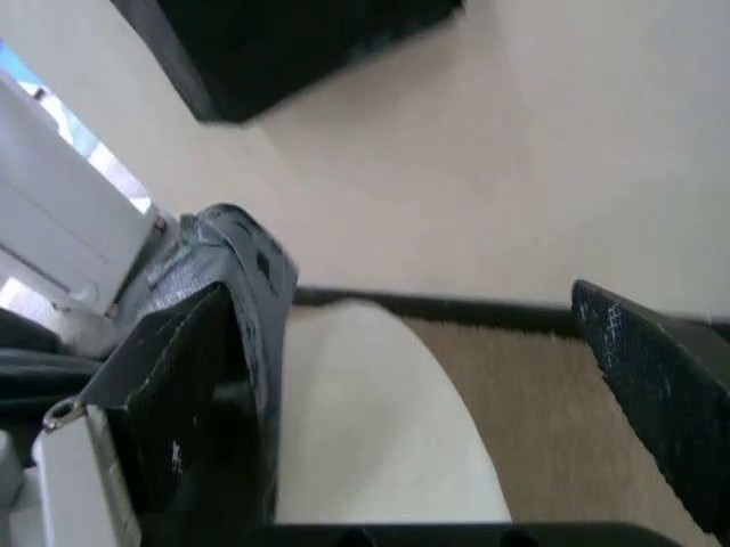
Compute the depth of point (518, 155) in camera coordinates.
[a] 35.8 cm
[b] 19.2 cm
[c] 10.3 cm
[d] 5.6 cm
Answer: [a]
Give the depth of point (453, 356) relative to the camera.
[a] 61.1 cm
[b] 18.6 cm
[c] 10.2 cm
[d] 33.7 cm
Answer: [a]
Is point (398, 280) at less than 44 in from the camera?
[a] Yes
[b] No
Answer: [a]
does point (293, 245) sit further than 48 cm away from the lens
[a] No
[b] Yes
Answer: [b]
